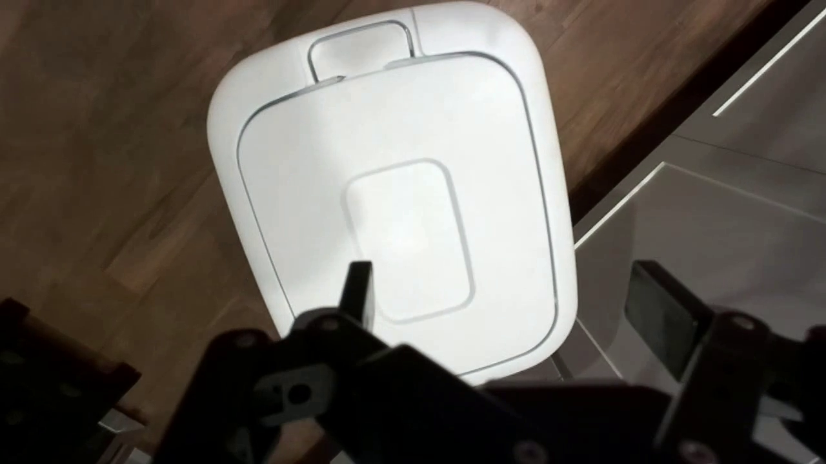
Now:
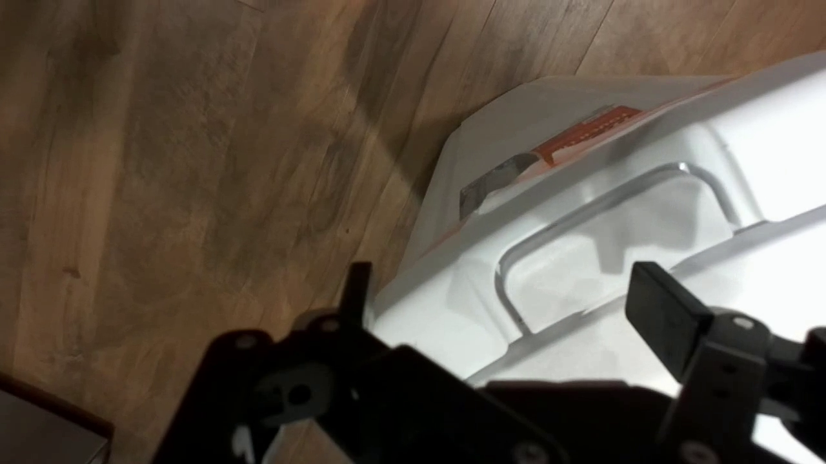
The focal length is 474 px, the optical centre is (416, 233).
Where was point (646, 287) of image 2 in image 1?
on the gripper
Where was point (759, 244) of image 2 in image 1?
[423, 63]
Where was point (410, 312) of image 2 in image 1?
[263, 57]
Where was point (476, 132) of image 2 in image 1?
hidden
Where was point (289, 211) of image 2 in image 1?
[185, 96]
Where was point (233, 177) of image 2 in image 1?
[144, 51]
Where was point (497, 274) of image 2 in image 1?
[309, 49]
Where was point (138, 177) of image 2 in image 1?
[50, 21]
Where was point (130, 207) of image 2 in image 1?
[32, 44]
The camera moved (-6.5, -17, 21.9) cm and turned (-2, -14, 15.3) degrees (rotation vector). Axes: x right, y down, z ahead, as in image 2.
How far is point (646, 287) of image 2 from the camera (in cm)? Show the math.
Match in image 1: it moves with the camera, so can't triangulate
Depth ≈ 14.9 cm
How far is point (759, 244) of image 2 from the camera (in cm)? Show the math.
Match in image 1: (423, 63)
Lens distortion: small
Corrected for the turn = (423, 63) rotated by (2, 14, -15.3) degrees = (491, 29)
Shift in x = 491 - 759 = -268 px
Pixels from centre = 491 - 416 = 75 px
Depth = (focal length * move right - pixels from centre * move ahead) / shift = (474 * (-6.5) - 75 * 21.9) / (-268) = (-3081 - 1642.5) / (-268) = -4723.5 / (-268) = 17.6 cm
